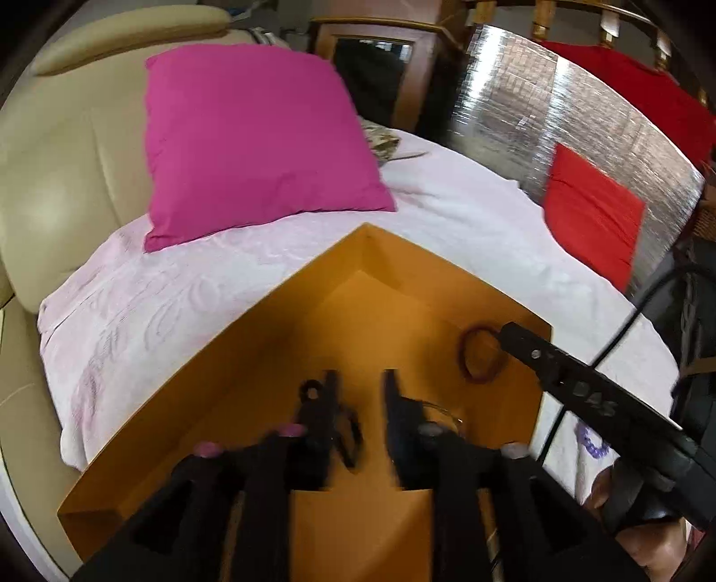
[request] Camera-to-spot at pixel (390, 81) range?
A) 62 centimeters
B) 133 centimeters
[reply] A)
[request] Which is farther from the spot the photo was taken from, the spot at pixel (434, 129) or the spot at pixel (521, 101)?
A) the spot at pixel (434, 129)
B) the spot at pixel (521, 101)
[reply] A)
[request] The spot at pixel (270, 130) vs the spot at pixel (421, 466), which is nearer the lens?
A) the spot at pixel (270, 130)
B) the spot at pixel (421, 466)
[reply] B)
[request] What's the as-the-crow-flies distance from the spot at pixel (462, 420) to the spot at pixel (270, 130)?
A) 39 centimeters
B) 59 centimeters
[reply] A)
